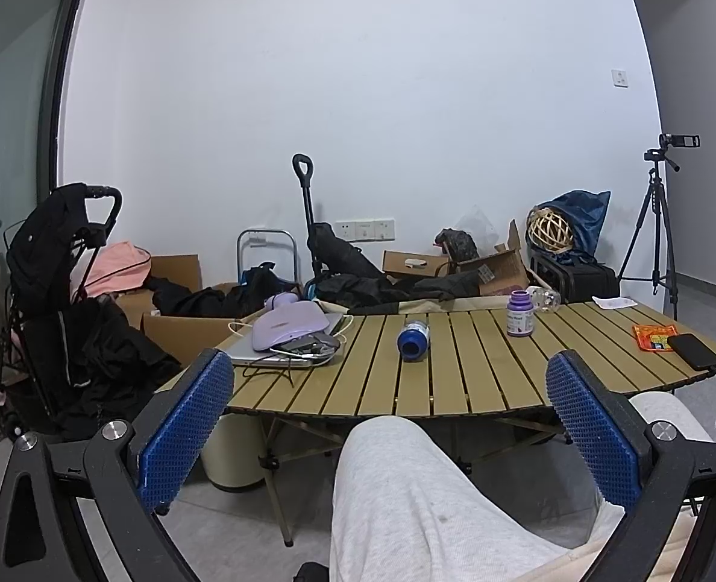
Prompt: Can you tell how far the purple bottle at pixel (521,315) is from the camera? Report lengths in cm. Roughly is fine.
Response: 76cm

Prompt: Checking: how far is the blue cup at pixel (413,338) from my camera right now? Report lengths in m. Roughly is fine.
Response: 0.72m

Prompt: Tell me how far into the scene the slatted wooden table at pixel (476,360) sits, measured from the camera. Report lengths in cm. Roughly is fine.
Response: 70cm

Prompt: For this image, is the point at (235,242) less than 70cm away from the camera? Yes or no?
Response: no

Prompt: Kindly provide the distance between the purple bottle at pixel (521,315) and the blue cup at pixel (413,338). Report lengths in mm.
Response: 256mm

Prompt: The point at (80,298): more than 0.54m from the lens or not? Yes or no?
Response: yes

